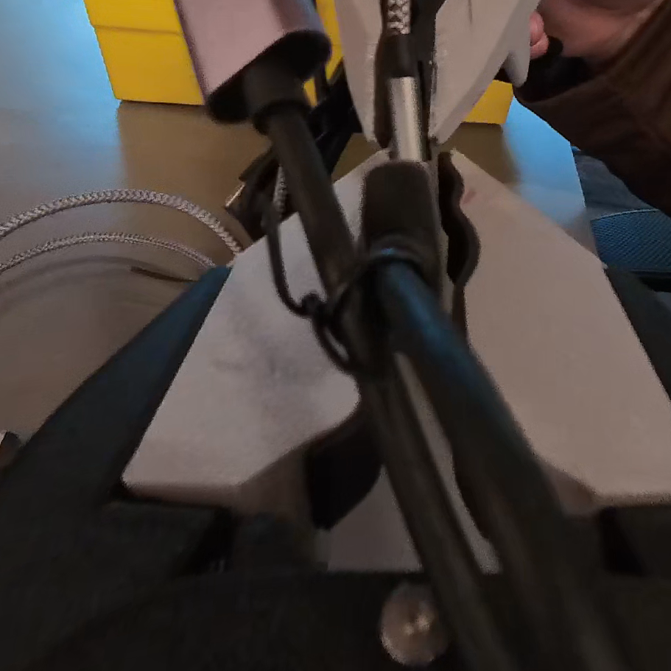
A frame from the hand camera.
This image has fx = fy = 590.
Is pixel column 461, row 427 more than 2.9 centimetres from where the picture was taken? Yes
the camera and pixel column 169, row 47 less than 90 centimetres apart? Yes
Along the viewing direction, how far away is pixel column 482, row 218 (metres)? Somewhere near 0.101 metres.
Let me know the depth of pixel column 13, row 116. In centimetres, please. Roughly 37.3 centimetres from the viewpoint.
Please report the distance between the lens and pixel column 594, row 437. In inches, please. About 2.7 inches from the camera.
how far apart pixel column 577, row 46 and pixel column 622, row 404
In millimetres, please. About 221 millimetres.
